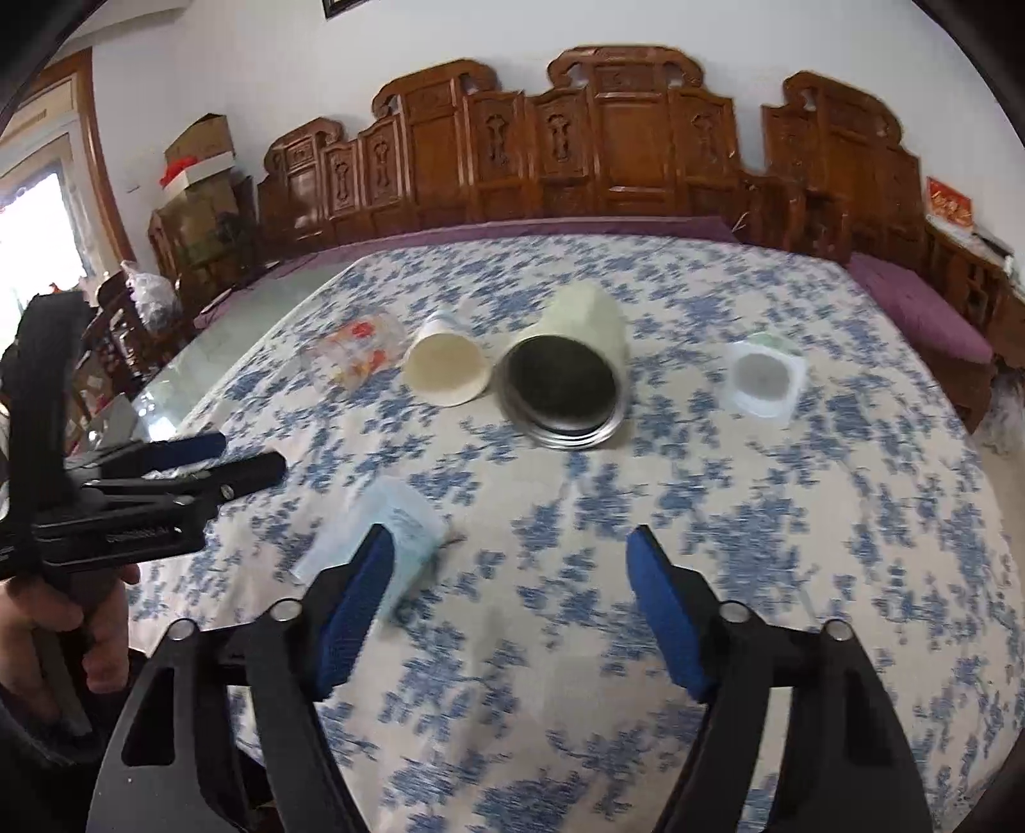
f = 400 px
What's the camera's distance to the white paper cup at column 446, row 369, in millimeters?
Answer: It's about 328 mm away.
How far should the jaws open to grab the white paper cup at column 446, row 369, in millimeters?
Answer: Around 74 mm across.
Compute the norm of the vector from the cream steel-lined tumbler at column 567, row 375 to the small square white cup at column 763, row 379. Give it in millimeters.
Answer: 155 mm
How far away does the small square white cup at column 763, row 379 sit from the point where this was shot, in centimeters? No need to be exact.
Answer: The camera is 26 cm from the small square white cup at column 763, row 379.
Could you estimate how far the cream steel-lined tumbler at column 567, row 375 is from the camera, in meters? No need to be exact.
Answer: About 0.29 m from the camera.
